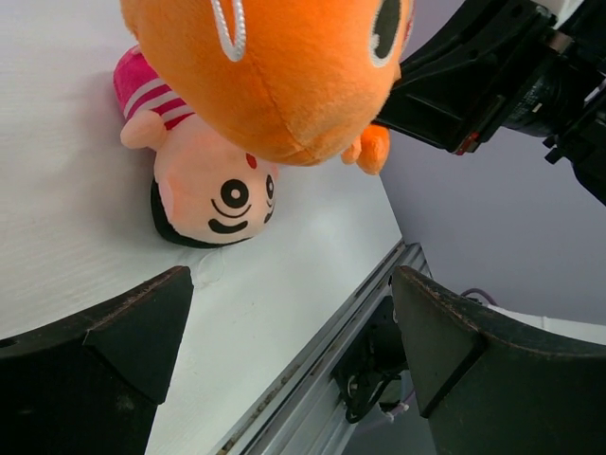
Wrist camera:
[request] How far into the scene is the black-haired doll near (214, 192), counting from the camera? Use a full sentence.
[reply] The black-haired doll near (214, 192) is at a depth of 0.257 m.
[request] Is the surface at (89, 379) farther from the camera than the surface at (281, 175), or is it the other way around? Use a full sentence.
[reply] As for the surface at (89, 379) and the surface at (281, 175), the farther away is the surface at (281, 175).
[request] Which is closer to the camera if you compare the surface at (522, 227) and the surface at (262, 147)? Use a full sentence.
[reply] In the depth comparison of the surface at (522, 227) and the surface at (262, 147), the closer one is the surface at (262, 147).
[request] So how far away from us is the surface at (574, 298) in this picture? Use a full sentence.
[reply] From where the picture was taken, the surface at (574, 298) is about 0.643 m away.
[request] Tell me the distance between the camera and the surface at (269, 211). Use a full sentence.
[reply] From where the picture was taken, the surface at (269, 211) is about 0.302 m away.
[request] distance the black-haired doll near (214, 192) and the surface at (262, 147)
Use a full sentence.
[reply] The black-haired doll near (214, 192) and the surface at (262, 147) are 0.128 m apart.
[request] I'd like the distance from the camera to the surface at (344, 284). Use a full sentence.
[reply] The surface at (344, 284) is at a depth of 0.512 m.
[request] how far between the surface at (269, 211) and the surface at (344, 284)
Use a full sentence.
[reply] The segment joining the surface at (269, 211) and the surface at (344, 284) has a length of 0.242 m.
